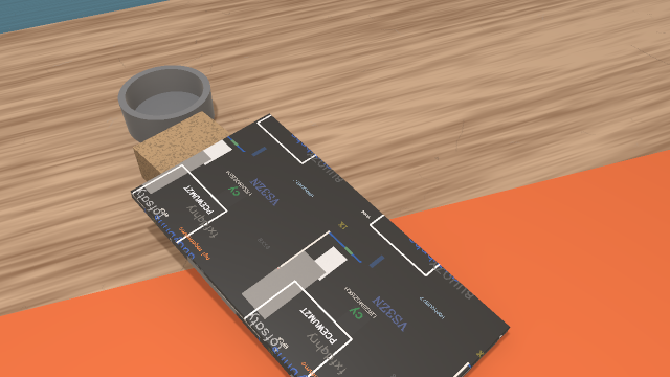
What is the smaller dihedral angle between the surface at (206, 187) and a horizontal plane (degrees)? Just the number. 8
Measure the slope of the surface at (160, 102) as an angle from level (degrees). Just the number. 0
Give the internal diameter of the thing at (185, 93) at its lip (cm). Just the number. 5
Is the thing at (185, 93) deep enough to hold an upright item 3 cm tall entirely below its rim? no
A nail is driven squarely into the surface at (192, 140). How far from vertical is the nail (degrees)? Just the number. 0
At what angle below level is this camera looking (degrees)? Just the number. 46
